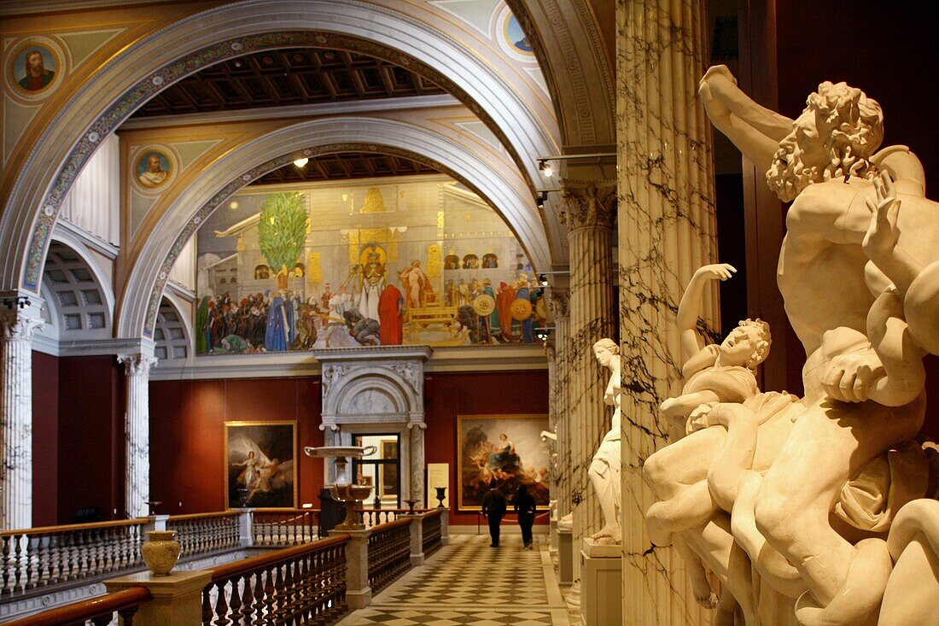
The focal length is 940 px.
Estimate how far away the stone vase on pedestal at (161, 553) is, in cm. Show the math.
Edges: (161, 530), (161, 576)
True span ≈ 29.8 cm
Span in pixels = 576 − 530 = 46 px
Distance = focal length × true span / span in pixels = 940 × 29.8 / 46 = 609.0 cm
